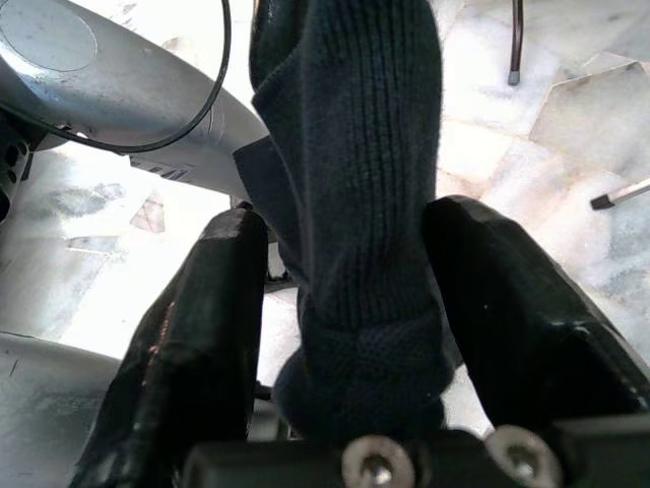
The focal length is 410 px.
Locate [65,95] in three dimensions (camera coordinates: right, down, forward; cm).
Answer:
(-17.1, -9.4, 26.7)

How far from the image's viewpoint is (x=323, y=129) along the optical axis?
6.9cm

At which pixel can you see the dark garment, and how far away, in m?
(355, 154), 0.067 m

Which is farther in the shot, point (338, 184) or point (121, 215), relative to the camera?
point (121, 215)

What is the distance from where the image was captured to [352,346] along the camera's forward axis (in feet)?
0.235

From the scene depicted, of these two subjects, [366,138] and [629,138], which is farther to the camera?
[629,138]

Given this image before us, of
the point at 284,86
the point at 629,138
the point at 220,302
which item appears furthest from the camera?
the point at 629,138

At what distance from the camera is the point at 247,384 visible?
64 millimetres

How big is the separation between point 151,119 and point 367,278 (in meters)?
0.288

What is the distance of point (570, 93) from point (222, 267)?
112.0 cm

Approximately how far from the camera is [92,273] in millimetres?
942

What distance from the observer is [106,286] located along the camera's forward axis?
0.929 meters

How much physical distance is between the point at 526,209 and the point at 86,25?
0.837 metres

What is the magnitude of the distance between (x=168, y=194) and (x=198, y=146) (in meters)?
0.702

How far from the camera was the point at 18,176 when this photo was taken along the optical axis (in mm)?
274

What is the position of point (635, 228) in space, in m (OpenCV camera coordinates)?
(0.621, -0.020, 0.821)

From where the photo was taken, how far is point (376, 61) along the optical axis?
64mm

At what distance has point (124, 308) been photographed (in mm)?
905
